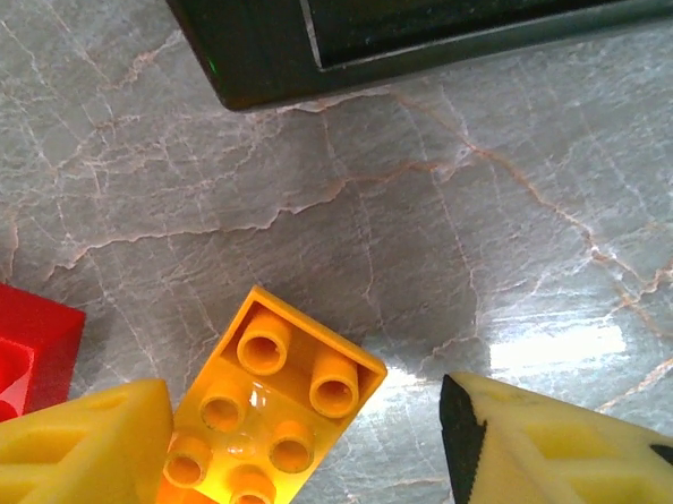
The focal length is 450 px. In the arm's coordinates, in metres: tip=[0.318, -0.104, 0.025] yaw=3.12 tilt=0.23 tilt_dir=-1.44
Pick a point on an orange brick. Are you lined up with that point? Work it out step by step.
Orange brick: at (277, 413)
Going straight down, the gripper lands at: (310, 398)
Offset right in the picture ≈ -0.007 m
Offset up in the picture ≈ -0.003 m
Picture right, in the arm's axes = (cos(yaw), sin(yaw)) = (cos(3.12), sin(3.12)) = (-1.000, 0.022)
Picture up, in the arm's axes = (-sin(yaw), cos(yaw)) = (-0.022, -1.000)
Move = offset right * picture right + offset up * picture up = -0.007 * (-1.000, 0.022) + (-0.003) * (-0.022, -1.000) = (0.007, 0.003) m
New position = tip + move = (0.318, -0.104) + (0.007, 0.003) = (0.325, -0.101) m
Distance to move = sqrt(0.007^2 + 0.003^2) = 0.008 m
Lined up (within 0.02 m)? 0.008 < 0.02, so yes
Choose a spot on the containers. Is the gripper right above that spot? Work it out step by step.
Containers: at (288, 40)
Going straight down, the gripper lands at: (310, 398)
Offset right in the picture ≈ 0.000 m
Offset up in the picture ≈ 0.066 m
Picture right, in the arm's axes = (cos(yaw), sin(yaw)) = (cos(3.12), sin(3.12)) = (-1.000, 0.022)
Picture up, in the arm's axes = (-sin(yaw), cos(yaw)) = (-0.022, -1.000)
Move = offset right * picture right + offset up * picture up = 0.000 * (-1.000, 0.022) + 0.066 * (-0.022, -1.000) = (-0.001, -0.066) m
New position = tip + move = (0.318, -0.104) + (-0.001, -0.066) = (0.317, -0.170) m
Distance to move = sqrt((-0.001)^2 + (-0.066)^2) = 0.066 m
Lined up (within 0.02 m)? 0.066 >= 0.02, so no
